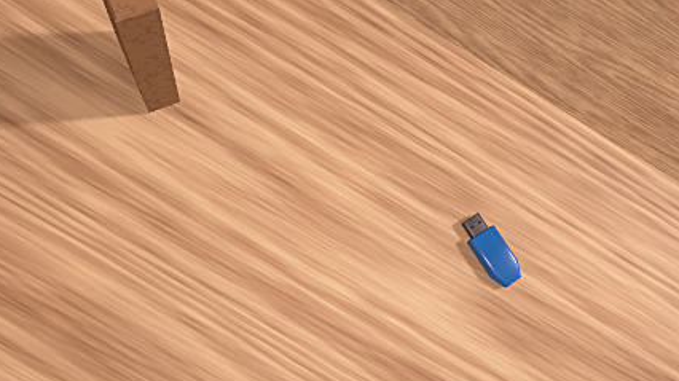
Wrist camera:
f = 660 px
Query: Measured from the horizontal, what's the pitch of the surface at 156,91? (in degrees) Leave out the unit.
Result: 90
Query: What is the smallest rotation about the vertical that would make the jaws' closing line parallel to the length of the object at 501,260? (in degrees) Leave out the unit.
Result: 56
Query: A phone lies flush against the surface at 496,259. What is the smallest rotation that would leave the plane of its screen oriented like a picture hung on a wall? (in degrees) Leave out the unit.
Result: 89
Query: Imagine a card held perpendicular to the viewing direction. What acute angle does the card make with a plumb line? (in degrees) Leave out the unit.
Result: 74
